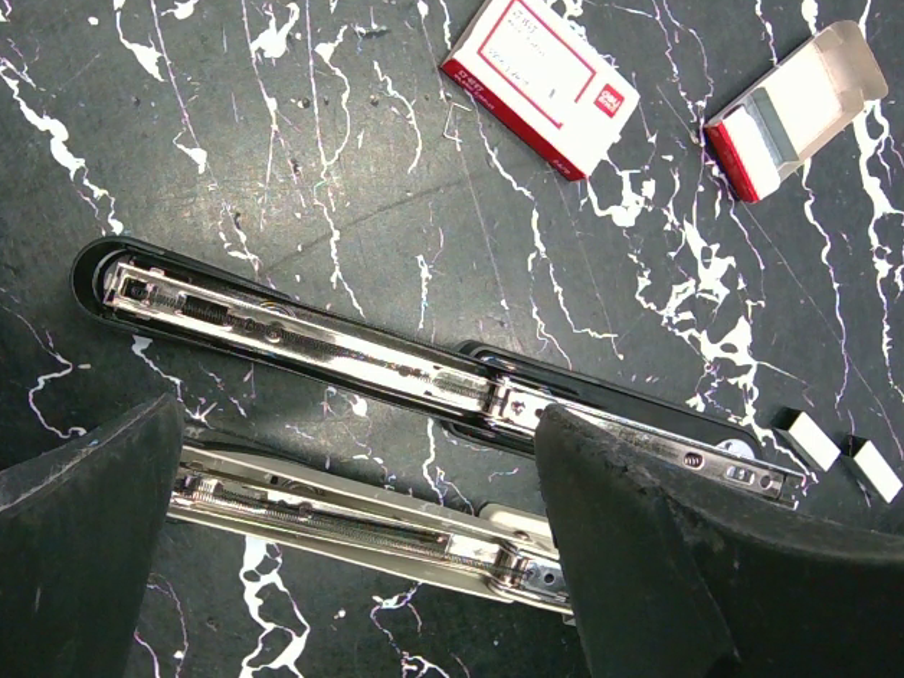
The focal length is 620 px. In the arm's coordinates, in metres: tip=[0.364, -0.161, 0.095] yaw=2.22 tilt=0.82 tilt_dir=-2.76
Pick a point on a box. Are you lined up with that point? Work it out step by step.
Box: pixel (524, 62)
Going straight down, the gripper lands at: (309, 377)
Gap right in the picture ≈ 0.080 m
Gap up in the picture ≈ 0.109 m
Picture right, in the arm's axes = (cos(yaw), sin(yaw)) = (cos(2.22), sin(2.22)) = (-0.605, 0.797)
Picture up, in the arm's axes = (-sin(yaw), cos(yaw)) = (-0.797, -0.605)
Move = gap right * picture right + gap up * picture up = 0.080 * (-0.605, 0.797) + 0.109 * (-0.797, -0.605) = (-0.135, -0.002) m
New position = tip + move = (0.364, -0.161) + (-0.135, -0.002) = (0.229, -0.163) m
Distance to move = sqrt((-0.135)^2 + (-0.002)^2) = 0.135 m
Lined up (within 0.02 m)? 0.135 >= 0.02, so no
